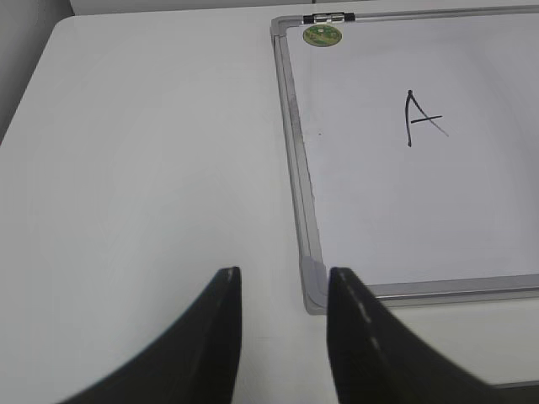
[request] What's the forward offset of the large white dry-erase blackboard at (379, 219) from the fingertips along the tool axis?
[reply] 26.3 cm ahead.
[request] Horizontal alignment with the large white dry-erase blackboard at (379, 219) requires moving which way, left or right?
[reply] I'd say right.
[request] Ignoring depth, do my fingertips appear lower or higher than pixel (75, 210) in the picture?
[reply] In the picture, the fingertips appear lower than pixel (75, 210).
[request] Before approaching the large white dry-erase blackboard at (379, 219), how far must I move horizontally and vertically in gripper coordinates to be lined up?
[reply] It's 10.1 cm right and 9.5 cm down in the gripper's frame.
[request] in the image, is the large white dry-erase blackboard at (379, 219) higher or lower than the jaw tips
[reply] The large white dry-erase blackboard at (379, 219) is higher in the image.
